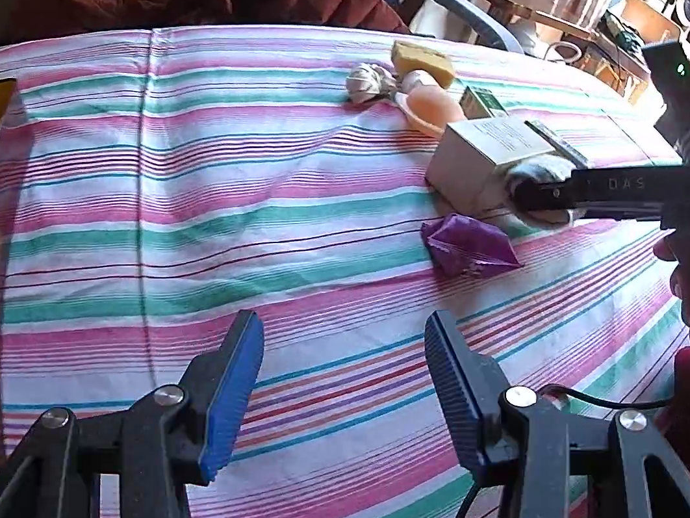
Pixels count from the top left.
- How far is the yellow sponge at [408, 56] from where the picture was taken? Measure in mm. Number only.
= 390
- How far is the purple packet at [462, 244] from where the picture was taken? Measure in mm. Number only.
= 247
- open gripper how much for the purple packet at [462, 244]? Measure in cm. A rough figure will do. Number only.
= 5
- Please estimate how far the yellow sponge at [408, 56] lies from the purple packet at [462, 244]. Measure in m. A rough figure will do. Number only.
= 0.23
